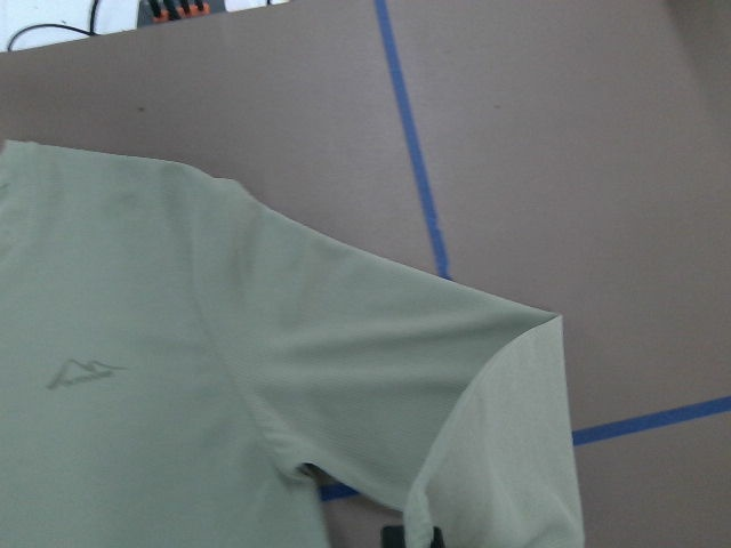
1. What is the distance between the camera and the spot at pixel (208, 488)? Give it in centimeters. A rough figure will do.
36 centimeters.
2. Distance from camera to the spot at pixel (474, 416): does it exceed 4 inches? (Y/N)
Y.
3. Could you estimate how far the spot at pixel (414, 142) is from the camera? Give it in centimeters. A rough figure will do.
43 centimeters.
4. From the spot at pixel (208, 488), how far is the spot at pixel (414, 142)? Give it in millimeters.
302 millimeters.
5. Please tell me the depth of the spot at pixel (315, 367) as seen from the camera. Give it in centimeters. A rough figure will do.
39 centimeters.
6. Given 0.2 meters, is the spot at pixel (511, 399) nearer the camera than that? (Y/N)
N.
